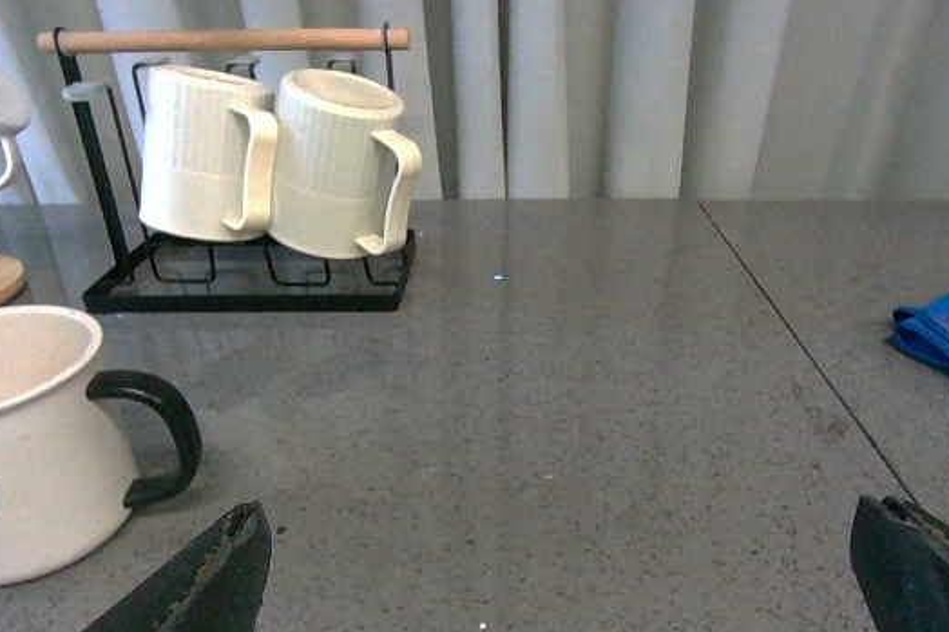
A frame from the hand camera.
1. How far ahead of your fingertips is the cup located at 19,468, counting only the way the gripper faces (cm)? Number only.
13.3
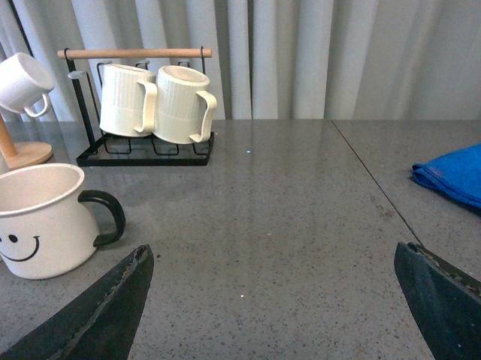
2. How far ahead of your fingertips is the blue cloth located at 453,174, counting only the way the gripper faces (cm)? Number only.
30.1
